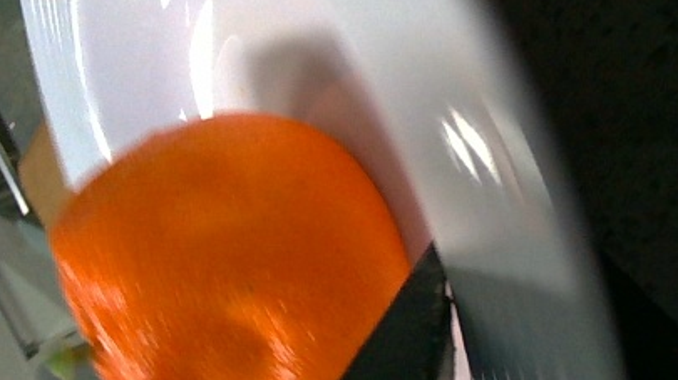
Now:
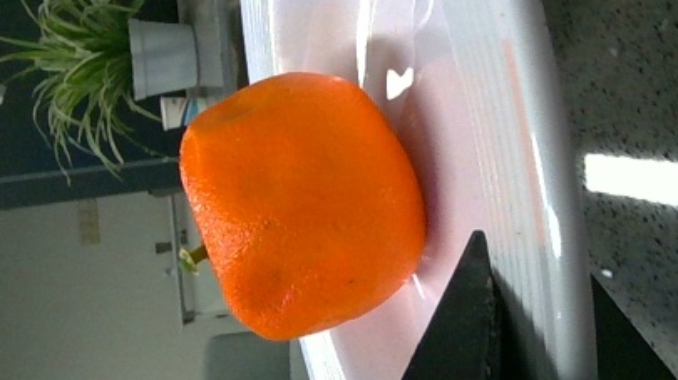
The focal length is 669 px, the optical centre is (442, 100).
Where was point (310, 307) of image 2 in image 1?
moved
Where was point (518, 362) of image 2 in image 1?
on the gripper
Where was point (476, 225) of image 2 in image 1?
moved
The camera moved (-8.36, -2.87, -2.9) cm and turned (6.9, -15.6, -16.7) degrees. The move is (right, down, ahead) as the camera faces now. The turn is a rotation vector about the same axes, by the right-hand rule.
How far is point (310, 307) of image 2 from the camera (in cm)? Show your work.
In image 1: it moved, so can't triangulate
Depth: about 15.7 cm
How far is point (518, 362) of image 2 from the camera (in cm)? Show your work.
In image 1: it moves with the camera, so can't triangulate
Depth: about 8.0 cm
